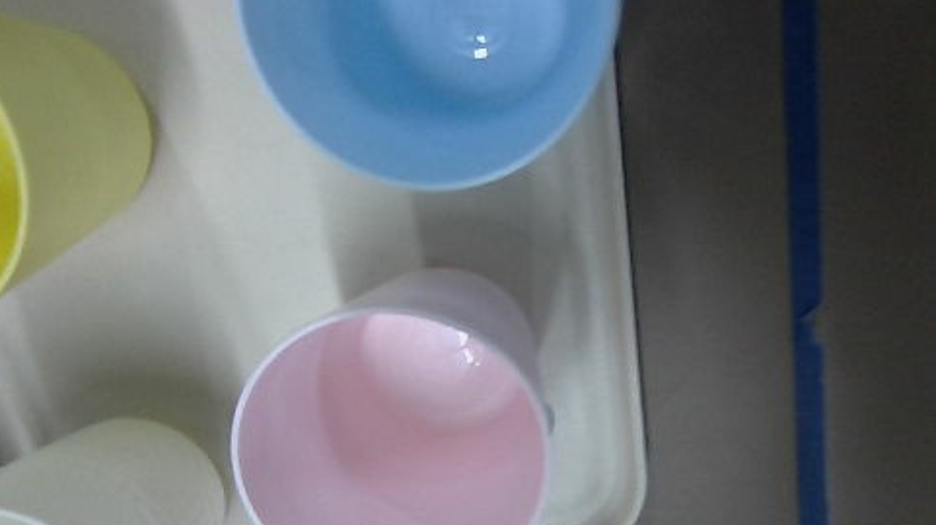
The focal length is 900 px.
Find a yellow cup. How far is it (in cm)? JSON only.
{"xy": [39, 156], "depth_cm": 19.8}
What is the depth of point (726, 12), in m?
0.261
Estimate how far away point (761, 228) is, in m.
0.283
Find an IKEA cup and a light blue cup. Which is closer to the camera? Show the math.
IKEA cup: at (390, 448), depth ≈ 28.1 cm
Light blue cup: at (427, 20), depth ≈ 24.8 cm
Compare the depths: 24.8 < 28.1
Answer: light blue cup
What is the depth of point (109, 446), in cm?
27.2
